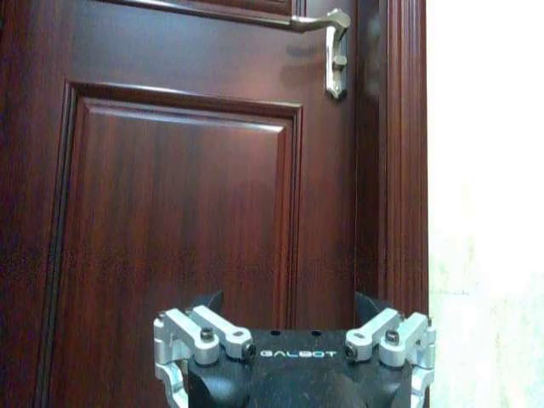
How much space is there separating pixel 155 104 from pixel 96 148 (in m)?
0.122

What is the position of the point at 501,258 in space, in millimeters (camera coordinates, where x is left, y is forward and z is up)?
(-387, 478, -68)

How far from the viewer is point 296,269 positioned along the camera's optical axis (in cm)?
53.8

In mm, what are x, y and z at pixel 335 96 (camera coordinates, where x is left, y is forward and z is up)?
(-119, 565, 168)

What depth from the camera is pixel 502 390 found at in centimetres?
45.8

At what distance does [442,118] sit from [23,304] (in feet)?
2.525

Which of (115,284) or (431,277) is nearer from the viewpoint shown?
(431,277)

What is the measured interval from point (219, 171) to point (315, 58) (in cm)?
26.5

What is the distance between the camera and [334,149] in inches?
22.21

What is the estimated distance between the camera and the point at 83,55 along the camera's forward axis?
1.708ft

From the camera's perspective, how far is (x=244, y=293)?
52.5cm

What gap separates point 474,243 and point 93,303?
2.208 ft

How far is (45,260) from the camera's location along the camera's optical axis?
484mm

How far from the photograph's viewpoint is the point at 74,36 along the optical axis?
1.711ft

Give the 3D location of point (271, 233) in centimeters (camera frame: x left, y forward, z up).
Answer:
(1.0, 53.9, -3.9)

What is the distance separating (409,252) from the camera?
0.444 meters

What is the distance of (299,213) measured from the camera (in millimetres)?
547

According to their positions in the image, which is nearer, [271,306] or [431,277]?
[431,277]

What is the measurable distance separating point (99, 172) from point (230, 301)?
11.88 inches

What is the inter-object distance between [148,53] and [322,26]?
340 mm
